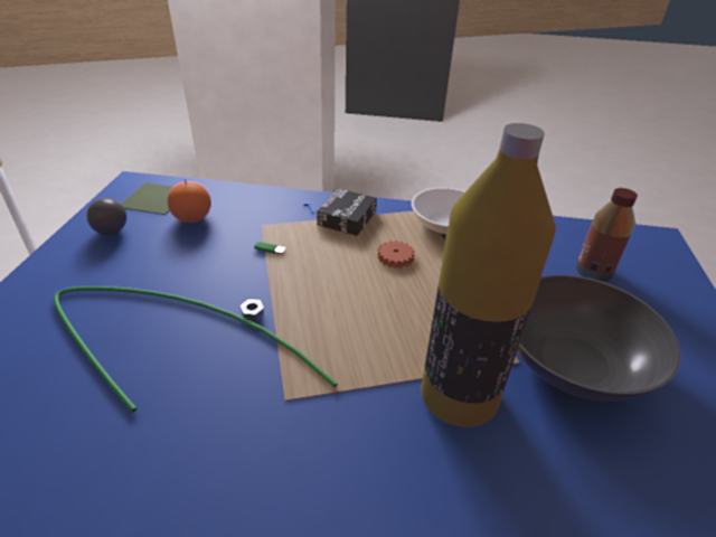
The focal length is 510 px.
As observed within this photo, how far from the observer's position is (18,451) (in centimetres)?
50.5

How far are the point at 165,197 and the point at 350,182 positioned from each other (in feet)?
4.93

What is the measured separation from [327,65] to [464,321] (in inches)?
62.32

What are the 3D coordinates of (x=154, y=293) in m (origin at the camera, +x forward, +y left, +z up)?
(0.683, 0.272, -0.034)

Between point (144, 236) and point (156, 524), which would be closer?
point (156, 524)

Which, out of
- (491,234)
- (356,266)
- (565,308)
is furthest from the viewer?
(356,266)

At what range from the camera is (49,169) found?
7.689 ft

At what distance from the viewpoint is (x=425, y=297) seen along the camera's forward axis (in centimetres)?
70.3

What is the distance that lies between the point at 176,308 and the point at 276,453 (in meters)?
0.26

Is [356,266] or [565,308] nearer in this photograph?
[565,308]

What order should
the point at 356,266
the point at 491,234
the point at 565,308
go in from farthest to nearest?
1. the point at 356,266
2. the point at 565,308
3. the point at 491,234

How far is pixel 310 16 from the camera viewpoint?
1628 millimetres

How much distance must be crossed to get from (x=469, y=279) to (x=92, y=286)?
522 mm

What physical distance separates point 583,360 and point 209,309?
47.3cm

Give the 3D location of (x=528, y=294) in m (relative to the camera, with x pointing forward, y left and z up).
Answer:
(0.437, -0.146, -0.023)

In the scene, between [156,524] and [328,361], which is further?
[328,361]

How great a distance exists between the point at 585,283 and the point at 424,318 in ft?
0.69

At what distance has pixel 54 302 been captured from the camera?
0.66 meters

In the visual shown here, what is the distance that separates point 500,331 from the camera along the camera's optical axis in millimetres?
453

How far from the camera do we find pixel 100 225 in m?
0.76

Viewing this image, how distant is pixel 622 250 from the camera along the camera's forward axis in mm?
713

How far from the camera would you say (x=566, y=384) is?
0.53 metres

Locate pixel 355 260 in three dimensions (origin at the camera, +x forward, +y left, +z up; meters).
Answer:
(0.764, 0.004, 0.013)
